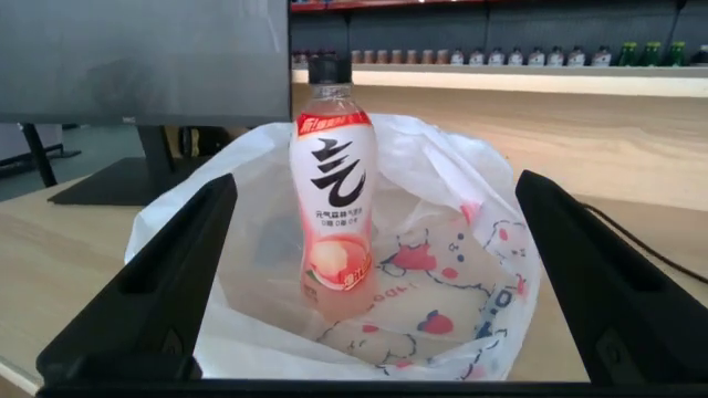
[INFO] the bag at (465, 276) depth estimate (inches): 14
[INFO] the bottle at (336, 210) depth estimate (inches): 10
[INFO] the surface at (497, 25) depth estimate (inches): 64
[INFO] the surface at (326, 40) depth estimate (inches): 73
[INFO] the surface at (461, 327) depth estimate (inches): 12
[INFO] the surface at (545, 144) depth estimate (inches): 20
